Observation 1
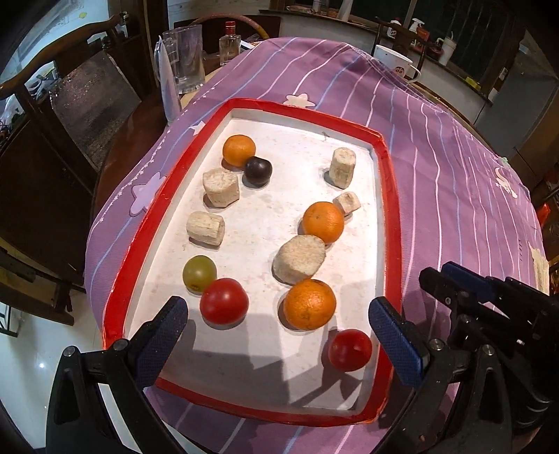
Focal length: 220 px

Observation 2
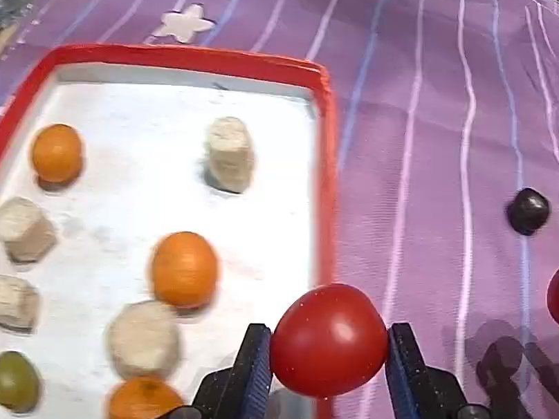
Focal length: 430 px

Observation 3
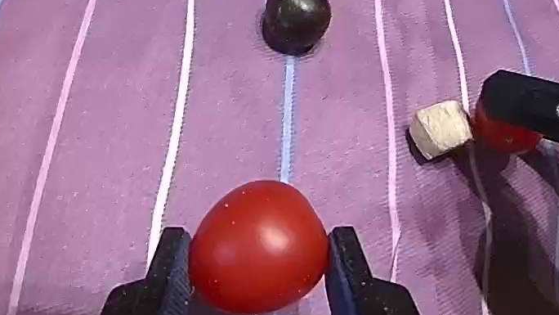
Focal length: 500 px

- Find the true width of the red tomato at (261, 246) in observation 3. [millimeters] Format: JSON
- {"result_mm": 33}
